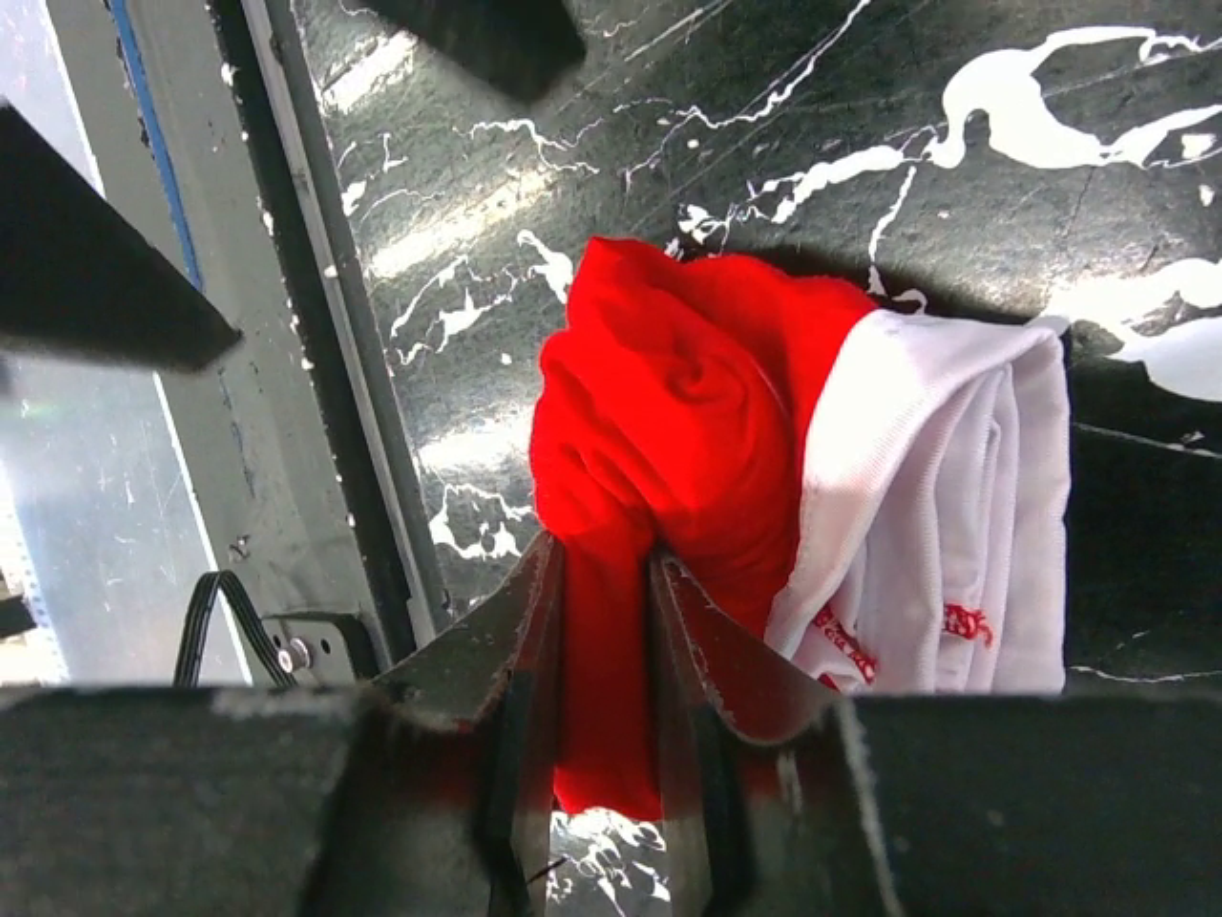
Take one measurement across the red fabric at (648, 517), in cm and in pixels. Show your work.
Physical size: about 10.0 cm
Edges: (561, 801), (729, 257)
Apparent size = sqrt((729 - 561)^2 + (801 - 257)^2) = 569 px
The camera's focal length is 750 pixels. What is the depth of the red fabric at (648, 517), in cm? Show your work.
Depth = focal length * physical size / apparent size = 750 * 10.0 / 569 = 13.2 cm
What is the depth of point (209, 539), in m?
0.337
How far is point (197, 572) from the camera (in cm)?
35.8
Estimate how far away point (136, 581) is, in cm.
41.8
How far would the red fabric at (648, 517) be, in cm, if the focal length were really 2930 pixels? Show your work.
Depth = focal length * physical size / apparent size = 2930 * 10.0 / 569 = 51.5 cm
